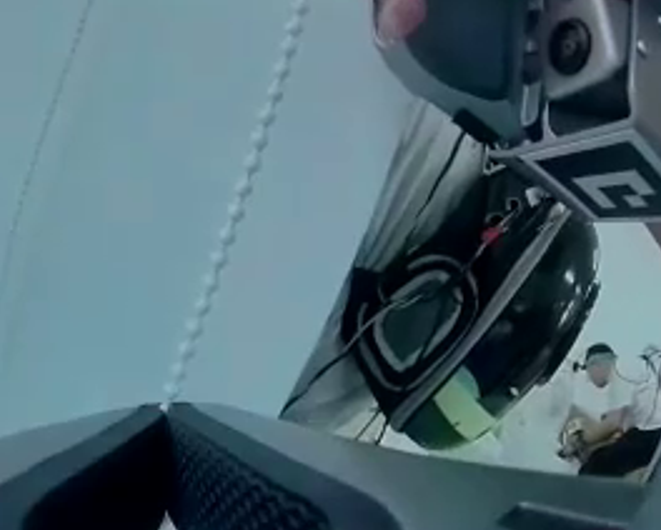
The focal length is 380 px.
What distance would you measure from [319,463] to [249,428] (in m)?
0.02

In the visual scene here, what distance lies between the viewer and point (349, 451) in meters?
0.08

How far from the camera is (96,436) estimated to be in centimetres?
7.3

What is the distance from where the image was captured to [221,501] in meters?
0.08

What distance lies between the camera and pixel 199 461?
0.280 ft

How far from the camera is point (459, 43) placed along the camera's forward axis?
11.8 cm

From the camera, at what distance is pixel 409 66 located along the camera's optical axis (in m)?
0.13

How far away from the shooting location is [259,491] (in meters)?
0.07

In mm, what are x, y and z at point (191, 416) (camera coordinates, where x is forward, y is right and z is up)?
(92, -33, -40)

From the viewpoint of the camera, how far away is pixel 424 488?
72mm

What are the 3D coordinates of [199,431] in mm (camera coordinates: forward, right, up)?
(84, -28, -41)

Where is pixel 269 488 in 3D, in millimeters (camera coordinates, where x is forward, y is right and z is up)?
(71, -9, -44)

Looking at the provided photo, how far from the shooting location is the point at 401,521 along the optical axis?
0.207 ft
